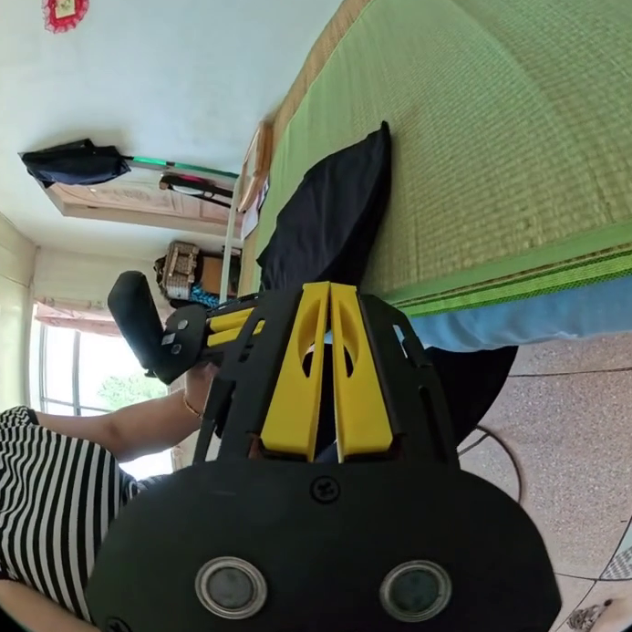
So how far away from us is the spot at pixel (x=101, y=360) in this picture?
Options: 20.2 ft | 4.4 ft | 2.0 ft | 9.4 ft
9.4 ft

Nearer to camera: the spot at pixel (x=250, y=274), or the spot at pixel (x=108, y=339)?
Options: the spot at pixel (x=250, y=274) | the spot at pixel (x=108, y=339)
the spot at pixel (x=250, y=274)

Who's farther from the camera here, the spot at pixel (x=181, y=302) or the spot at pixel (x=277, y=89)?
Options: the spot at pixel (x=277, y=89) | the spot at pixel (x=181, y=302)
the spot at pixel (x=181, y=302)

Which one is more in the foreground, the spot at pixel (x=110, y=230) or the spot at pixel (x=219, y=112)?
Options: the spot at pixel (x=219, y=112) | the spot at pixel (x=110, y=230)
the spot at pixel (x=219, y=112)

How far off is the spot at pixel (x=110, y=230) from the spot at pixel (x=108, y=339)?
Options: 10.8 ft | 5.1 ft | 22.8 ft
5.1 ft

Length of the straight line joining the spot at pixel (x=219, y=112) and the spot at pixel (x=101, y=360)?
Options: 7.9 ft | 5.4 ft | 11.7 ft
11.7 ft

